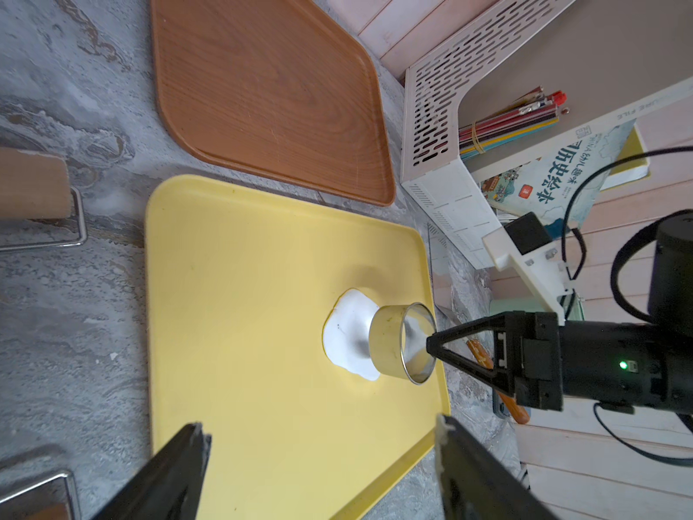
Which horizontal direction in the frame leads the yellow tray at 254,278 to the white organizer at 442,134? right
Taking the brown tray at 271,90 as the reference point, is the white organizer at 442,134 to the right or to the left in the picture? right
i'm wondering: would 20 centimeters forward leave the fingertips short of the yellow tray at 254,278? nope
